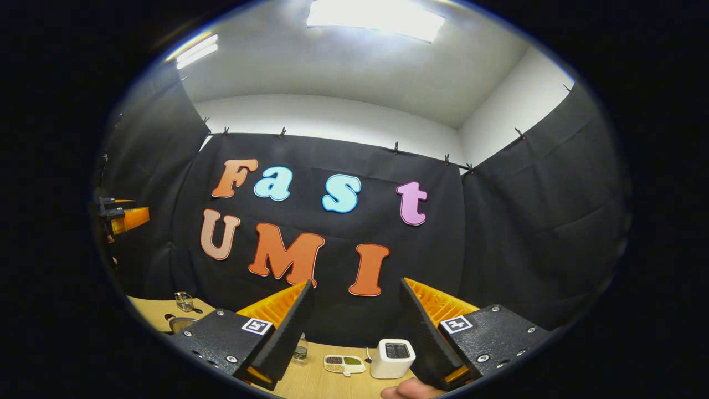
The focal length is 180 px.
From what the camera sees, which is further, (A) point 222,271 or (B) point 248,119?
(B) point 248,119

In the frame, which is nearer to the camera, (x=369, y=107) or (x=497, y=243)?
(x=497, y=243)

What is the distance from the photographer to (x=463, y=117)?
1.748 m

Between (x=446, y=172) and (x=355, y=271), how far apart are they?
0.872 metres

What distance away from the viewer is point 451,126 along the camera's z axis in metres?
2.015

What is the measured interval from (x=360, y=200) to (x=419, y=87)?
5.725 feet

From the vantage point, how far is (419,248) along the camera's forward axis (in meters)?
0.853

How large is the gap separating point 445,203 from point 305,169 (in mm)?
832

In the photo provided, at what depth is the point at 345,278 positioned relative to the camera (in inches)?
31.27

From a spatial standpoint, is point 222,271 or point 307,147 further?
point 307,147

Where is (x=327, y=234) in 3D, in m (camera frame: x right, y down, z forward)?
(-0.131, 0.170, 0.840)

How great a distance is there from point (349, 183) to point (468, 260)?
80.8cm

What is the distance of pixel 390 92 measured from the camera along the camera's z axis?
1.738m

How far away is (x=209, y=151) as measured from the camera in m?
0.899

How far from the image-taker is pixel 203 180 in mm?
805

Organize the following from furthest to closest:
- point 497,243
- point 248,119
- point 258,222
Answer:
point 248,119 → point 258,222 → point 497,243

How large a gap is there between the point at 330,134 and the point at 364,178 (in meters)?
1.160

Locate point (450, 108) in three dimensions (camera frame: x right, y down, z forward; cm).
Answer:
(119.3, -133.9, 170.2)

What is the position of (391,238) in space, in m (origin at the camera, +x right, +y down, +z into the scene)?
(0.184, 0.203, 0.869)

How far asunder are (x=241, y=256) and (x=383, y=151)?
41.46 inches

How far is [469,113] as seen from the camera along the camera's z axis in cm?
162.3

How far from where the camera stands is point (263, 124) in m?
1.729

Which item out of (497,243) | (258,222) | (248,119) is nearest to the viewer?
(497,243)
